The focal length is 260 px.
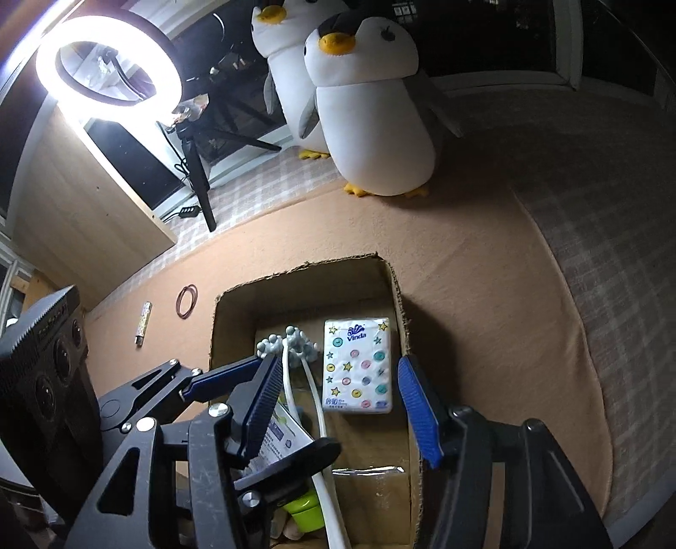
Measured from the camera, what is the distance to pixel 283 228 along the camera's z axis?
1.088 feet

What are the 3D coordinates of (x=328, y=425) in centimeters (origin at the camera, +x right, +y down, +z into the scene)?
(-1.0, 11.8, 21.4)

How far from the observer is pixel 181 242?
16.93 inches

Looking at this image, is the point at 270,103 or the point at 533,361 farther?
the point at 270,103

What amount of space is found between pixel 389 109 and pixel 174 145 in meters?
0.420

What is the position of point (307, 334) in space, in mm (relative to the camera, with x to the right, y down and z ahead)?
(-31, 40, 255)

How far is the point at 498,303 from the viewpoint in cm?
20.5

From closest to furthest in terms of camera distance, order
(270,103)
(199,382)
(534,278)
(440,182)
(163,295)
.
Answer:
(199,382)
(534,278)
(440,182)
(270,103)
(163,295)

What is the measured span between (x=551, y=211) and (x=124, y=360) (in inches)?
28.71

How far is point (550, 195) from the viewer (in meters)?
0.218

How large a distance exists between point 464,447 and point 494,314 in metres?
0.180

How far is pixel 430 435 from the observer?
0.228 feet

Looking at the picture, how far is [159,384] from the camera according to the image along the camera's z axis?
134 millimetres

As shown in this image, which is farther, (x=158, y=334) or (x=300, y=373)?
(x=158, y=334)

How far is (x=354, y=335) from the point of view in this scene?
0.204 m

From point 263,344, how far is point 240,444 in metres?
0.153

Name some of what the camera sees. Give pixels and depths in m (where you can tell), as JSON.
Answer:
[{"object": "ring light", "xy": [110, 63]}, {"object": "scalp massager", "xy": [292, 344], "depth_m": 0.205}, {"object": "small patterned lighter", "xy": [143, 324], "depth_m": 0.375}, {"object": "cardboard box", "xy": [391, 281]}, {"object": "peach fleece blanket", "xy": [485, 270], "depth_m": 0.219}, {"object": "checked bed cover", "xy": [612, 236]}]

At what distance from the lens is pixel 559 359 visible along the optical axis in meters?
0.164
